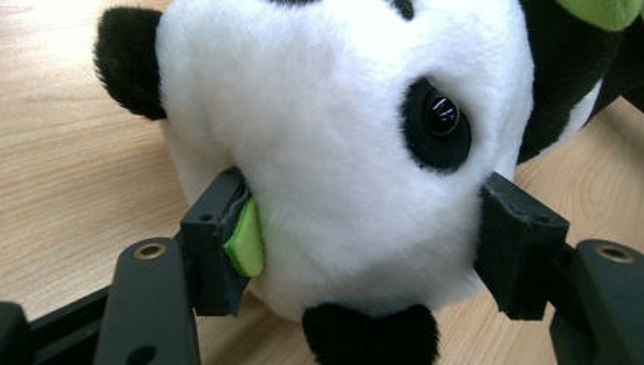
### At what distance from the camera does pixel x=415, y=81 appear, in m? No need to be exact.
Close to 0.08 m.

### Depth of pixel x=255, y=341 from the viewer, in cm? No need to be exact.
It's about 12 cm away.

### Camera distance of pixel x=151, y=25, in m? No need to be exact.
Roughly 0.10 m.

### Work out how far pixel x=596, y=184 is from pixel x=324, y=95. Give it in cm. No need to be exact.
Looks like 29 cm.

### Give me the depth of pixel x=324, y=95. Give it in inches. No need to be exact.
3 in.

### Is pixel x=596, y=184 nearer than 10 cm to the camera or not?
No

